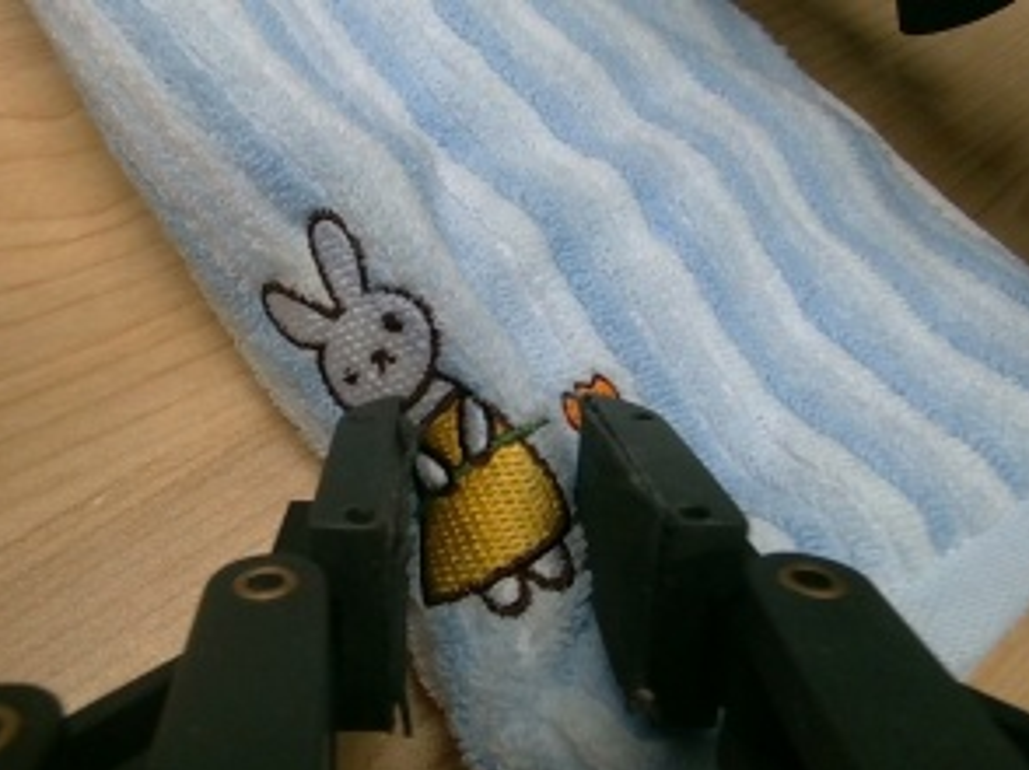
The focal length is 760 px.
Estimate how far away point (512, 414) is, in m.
0.095
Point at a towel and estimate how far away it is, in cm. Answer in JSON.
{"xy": [512, 204], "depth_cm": 11.5}
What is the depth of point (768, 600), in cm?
6.7
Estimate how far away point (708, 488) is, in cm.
7.7
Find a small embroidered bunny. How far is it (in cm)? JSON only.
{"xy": [495, 516], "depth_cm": 9.0}
